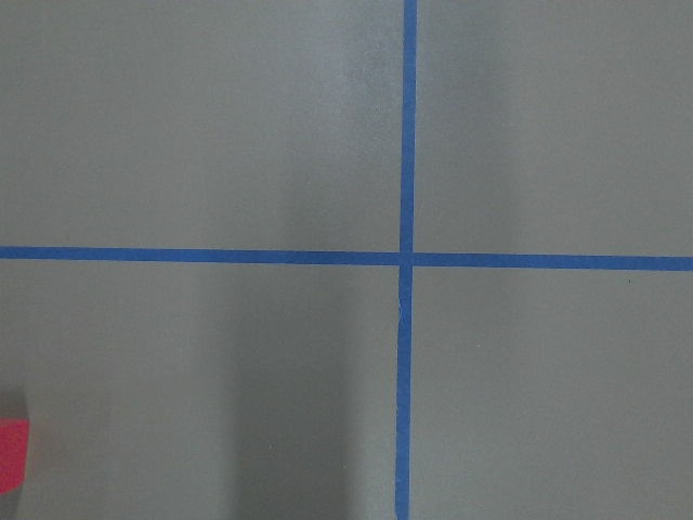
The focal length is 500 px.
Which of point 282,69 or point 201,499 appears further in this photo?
point 282,69

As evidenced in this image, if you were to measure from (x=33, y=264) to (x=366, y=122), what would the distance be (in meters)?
0.29

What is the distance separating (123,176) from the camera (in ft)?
1.31

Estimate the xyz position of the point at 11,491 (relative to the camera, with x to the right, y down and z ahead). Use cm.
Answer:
(-25.8, 18.0, 38.2)

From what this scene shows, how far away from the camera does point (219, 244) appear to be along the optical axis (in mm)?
389

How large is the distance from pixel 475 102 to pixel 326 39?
0.13m

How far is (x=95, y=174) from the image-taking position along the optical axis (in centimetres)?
40.2

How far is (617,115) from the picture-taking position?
376 mm

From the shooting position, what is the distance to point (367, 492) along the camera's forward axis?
363 millimetres

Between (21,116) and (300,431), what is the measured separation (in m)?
0.34

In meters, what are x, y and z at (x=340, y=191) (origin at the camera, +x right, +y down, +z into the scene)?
(-0.005, -0.052, 0.386)

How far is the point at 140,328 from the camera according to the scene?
1.270ft

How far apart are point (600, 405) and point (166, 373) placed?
32.1cm

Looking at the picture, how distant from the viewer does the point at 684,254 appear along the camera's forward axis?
0.36 meters

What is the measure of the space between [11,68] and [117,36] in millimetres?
95

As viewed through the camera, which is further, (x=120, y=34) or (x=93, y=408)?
(x=120, y=34)

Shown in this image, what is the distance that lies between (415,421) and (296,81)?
0.909ft

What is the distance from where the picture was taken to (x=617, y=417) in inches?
14.00

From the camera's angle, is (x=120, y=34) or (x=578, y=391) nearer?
(x=578, y=391)

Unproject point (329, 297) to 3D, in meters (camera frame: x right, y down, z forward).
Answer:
(-0.013, 0.030, 0.379)

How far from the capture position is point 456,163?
0.38 meters

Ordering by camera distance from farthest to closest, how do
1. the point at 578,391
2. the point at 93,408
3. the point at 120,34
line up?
the point at 120,34
the point at 93,408
the point at 578,391

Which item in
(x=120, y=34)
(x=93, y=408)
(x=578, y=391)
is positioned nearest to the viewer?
(x=578, y=391)
